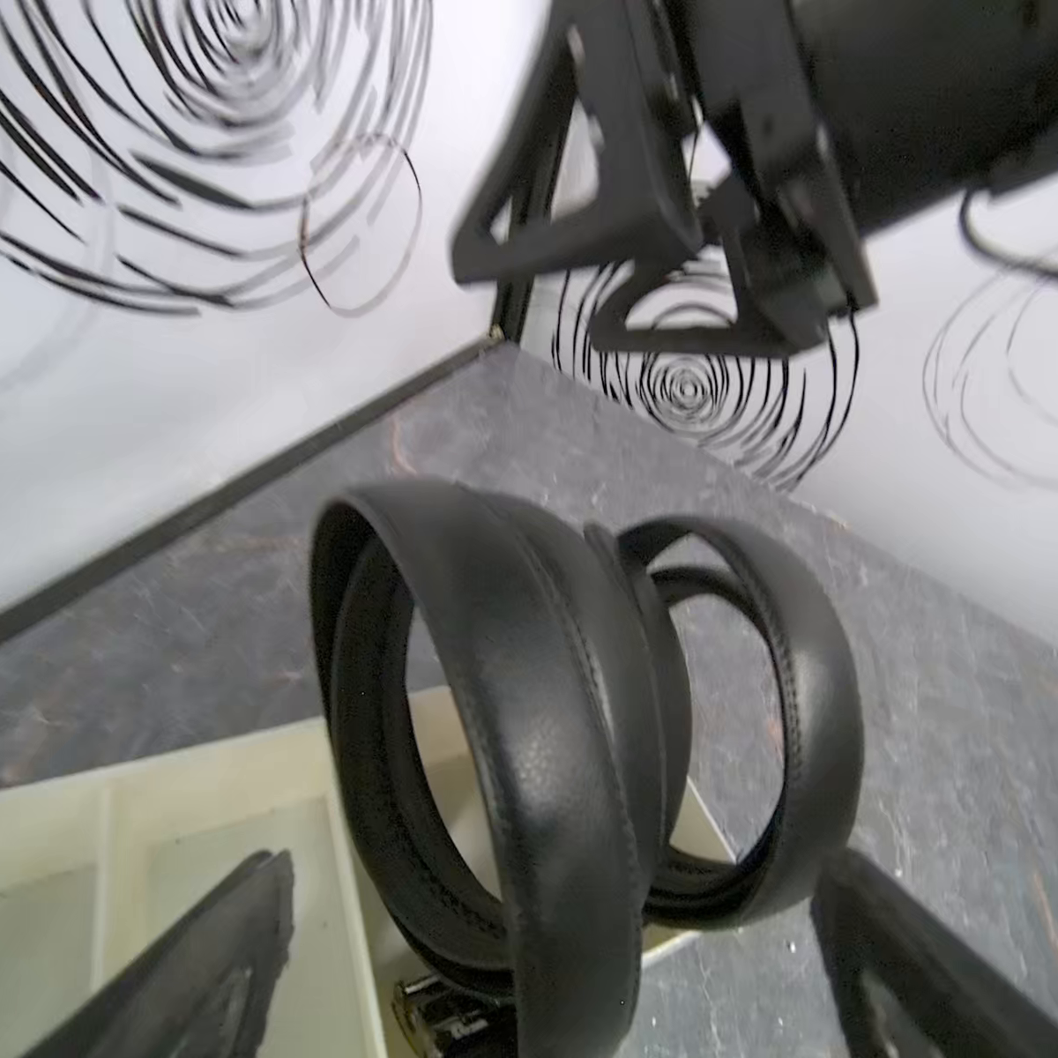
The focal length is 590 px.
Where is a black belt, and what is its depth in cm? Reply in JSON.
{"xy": [541, 600], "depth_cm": 13.5}
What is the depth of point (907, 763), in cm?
38.6
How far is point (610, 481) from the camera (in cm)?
50.8
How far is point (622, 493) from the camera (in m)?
0.500
